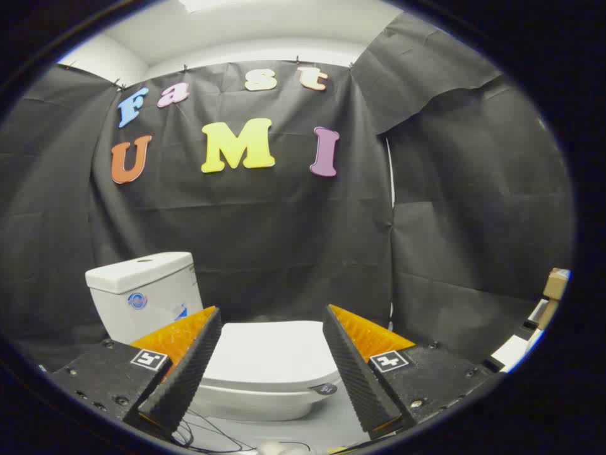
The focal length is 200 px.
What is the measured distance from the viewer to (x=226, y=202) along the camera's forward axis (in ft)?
3.254

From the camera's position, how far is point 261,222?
1040 millimetres

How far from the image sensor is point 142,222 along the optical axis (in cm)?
90.5

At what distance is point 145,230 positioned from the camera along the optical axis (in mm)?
914

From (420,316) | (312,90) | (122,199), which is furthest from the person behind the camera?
(312,90)

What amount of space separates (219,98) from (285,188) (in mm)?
774

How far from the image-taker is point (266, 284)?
108.7 cm

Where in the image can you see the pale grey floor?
(322, 430)

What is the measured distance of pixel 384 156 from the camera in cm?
97.6

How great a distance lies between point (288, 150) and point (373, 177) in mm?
483

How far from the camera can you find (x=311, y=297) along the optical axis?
1.132 meters

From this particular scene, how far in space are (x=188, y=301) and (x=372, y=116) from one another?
1355 millimetres

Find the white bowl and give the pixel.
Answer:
(252,400)

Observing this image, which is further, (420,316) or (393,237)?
(393,237)

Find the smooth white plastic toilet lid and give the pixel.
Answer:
(271, 354)

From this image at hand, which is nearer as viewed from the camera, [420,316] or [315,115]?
[420,316]

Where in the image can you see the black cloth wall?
(259, 240)

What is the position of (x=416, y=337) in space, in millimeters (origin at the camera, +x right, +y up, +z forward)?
(572, -594, 717)

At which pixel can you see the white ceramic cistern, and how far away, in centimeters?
(144, 291), 32.0 centimeters

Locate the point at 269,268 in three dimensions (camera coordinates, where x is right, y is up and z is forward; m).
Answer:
(-0.181, -0.255, 1.078)

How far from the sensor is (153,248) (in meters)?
0.934

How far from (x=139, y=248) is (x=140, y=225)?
0.159 meters
